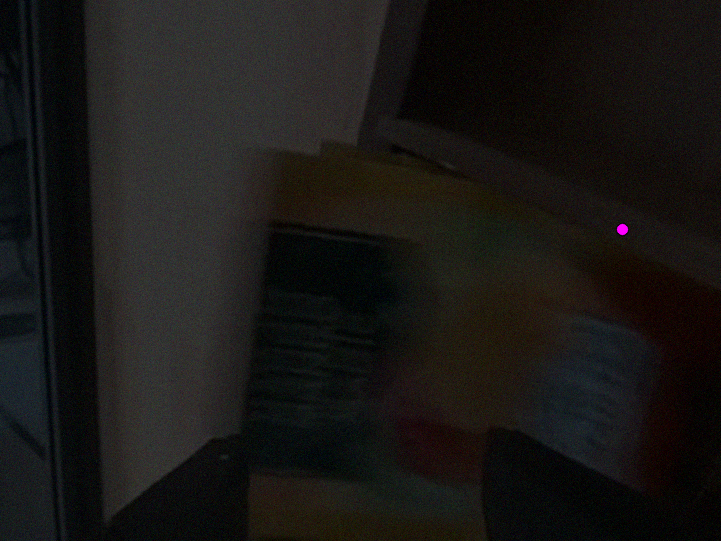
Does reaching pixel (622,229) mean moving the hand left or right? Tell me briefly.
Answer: I'd say right.
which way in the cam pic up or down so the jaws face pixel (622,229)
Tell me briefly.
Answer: I'd say up.
